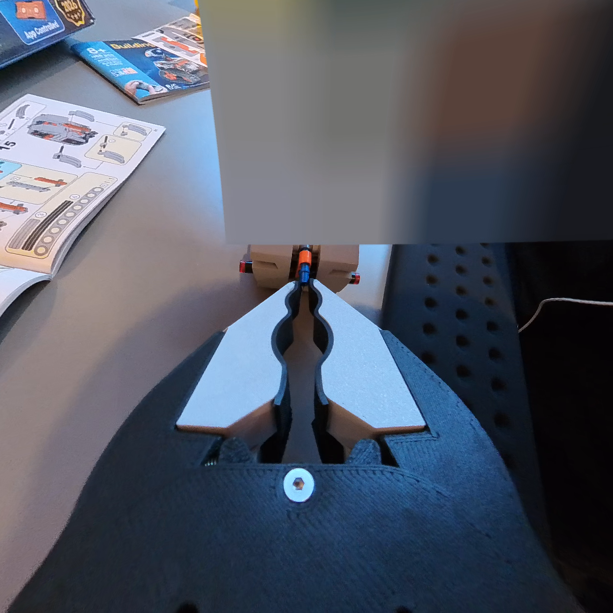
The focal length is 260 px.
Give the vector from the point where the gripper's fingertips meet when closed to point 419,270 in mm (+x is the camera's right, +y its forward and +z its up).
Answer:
(87, 45, 13)

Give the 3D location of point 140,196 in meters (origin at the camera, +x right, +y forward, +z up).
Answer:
(-0.135, 0.210, 0.090)

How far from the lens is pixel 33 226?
0.558ft

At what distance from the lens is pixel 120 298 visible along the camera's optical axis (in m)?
0.167

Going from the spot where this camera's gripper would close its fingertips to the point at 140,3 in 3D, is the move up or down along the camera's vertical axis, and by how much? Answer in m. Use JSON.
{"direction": "up", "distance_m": 0.437}

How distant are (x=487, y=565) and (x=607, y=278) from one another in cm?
21.2

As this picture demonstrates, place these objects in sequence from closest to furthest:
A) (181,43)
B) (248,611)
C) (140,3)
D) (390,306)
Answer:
(248,611) → (390,306) → (181,43) → (140,3)

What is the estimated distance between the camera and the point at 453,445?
60 millimetres

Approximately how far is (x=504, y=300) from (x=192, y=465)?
229 millimetres

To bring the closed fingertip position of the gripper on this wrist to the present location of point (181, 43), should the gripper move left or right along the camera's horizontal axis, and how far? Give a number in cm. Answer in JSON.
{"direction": "left", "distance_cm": 16.6}

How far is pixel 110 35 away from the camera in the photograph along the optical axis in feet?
1.062

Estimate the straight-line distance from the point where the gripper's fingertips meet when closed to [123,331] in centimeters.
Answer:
11.6

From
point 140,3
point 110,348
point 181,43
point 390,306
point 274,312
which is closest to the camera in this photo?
point 274,312

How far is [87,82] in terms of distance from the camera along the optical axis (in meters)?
0.270

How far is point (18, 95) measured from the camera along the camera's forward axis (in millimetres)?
242

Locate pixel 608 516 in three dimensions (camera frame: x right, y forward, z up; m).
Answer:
(0.185, 0.158, -0.129)

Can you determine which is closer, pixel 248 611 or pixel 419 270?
pixel 248 611

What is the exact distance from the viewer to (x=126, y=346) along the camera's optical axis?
154 mm

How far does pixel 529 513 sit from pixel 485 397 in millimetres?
56

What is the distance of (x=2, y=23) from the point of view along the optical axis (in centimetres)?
22.0

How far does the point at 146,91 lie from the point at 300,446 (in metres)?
0.369

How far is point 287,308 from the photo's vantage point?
0.109 meters

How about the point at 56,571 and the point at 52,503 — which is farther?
the point at 52,503

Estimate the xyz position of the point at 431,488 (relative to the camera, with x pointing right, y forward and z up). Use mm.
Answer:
(24, 50, -35)

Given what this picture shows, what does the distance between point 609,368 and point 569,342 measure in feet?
0.079

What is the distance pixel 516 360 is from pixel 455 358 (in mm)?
46

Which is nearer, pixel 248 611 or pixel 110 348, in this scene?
pixel 248 611
